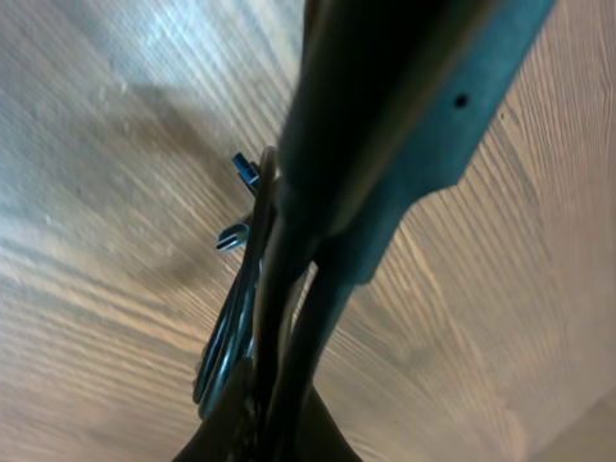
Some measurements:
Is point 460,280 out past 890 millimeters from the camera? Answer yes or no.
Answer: No.
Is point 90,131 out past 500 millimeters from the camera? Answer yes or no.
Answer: No.
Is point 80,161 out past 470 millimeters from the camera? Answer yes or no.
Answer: No.
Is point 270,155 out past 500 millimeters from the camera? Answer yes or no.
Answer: No.
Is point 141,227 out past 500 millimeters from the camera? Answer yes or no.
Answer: No.
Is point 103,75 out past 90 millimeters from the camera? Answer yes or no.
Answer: Yes.
